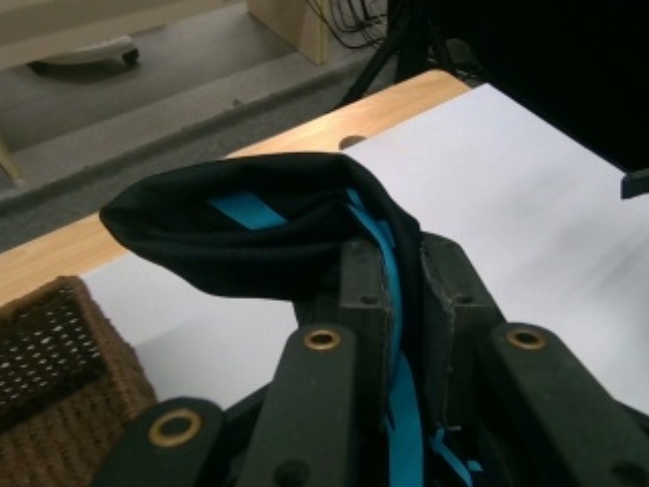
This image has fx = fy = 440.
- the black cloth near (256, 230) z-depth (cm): 12.1
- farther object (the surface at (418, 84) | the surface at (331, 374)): surface at (418, 84)
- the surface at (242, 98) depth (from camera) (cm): 167.0
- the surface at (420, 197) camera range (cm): 53.6
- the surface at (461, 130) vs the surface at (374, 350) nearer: surface at (374, 350)
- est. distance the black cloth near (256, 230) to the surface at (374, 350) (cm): 5.6
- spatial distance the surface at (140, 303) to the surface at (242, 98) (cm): 136.6
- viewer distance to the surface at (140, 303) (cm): 45.0
